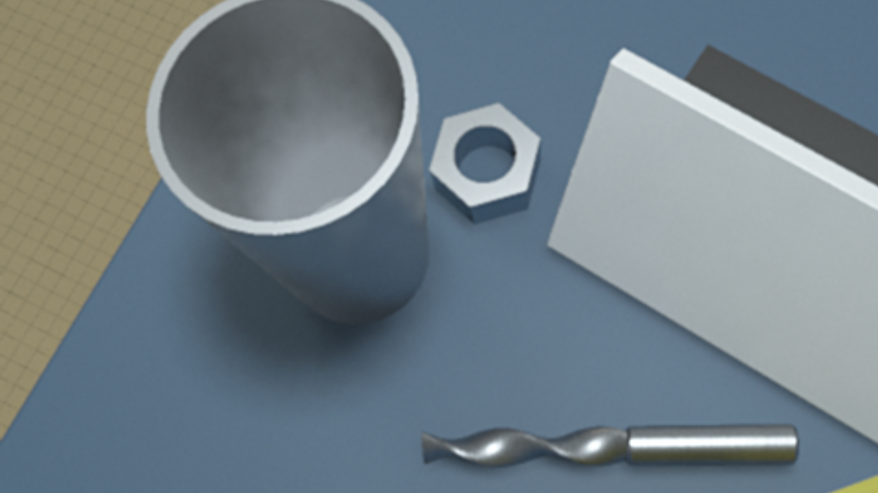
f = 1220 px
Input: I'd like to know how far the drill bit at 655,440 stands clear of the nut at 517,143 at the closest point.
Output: 0.070m.
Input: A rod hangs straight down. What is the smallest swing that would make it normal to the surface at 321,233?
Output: 86 deg.
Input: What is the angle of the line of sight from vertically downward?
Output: 21 deg.
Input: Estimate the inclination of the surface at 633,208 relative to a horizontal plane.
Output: 62 deg.
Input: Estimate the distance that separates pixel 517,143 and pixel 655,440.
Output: 0.104m.
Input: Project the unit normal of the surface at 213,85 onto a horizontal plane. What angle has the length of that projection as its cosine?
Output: 5 deg.
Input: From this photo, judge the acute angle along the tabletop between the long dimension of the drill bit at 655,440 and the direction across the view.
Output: 1 deg.
